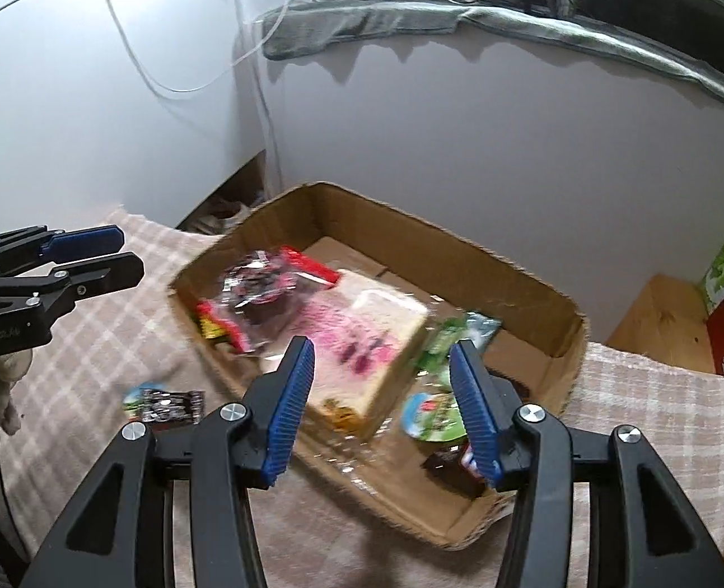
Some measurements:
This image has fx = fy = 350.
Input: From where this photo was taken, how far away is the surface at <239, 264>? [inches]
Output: The depth is 10.0 inches.
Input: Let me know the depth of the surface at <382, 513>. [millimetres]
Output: Close to 130 millimetres.
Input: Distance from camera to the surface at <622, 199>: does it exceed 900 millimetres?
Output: no
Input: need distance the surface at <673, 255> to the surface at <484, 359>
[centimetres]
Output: About 64.4 centimetres.
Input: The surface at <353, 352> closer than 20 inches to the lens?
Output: yes
